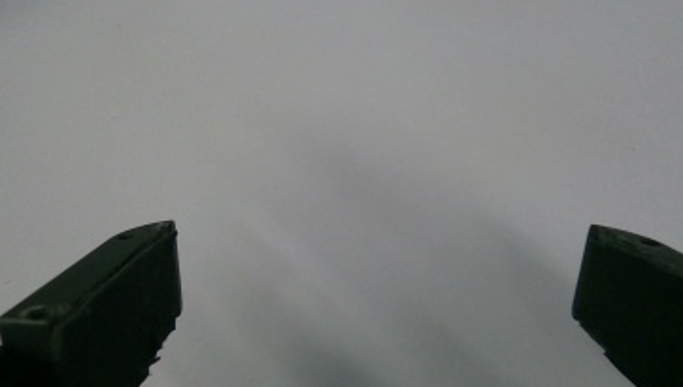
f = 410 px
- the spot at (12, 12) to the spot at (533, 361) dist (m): 0.331
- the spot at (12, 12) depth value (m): 0.250
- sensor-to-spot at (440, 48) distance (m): 0.204
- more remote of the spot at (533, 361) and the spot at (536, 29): spot at (536, 29)
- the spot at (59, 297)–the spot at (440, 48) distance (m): 0.191
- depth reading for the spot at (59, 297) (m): 0.060
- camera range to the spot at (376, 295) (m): 0.137
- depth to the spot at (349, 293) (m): 0.138
